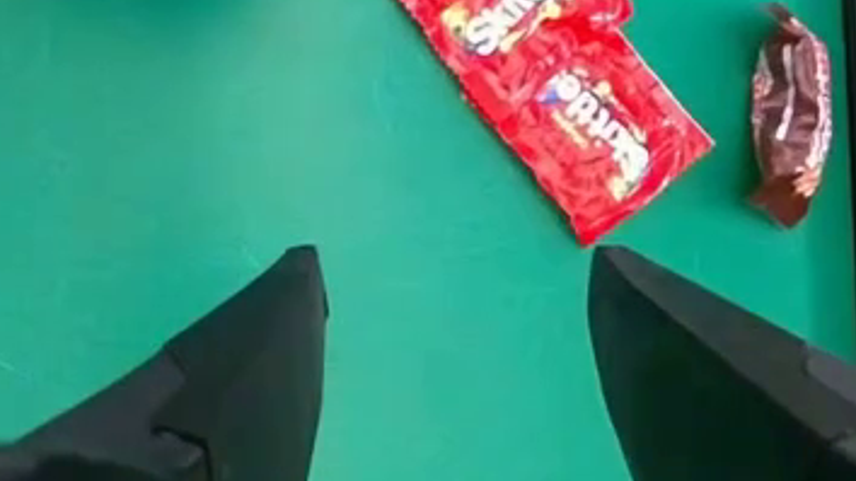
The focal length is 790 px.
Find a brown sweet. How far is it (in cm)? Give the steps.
Position in the image: (791, 114)
Endpoints: (790, 13), (790, 225)
Size in pixels = 225 - 13 = 212 px
True size ≈ 9.0 cm
Depth = focal length × true size / size in pixels = 790 × 9.0 / 212 = 33.5 cm
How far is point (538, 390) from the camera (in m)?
0.30
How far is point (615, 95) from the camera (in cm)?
32.3
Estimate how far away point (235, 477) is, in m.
0.06
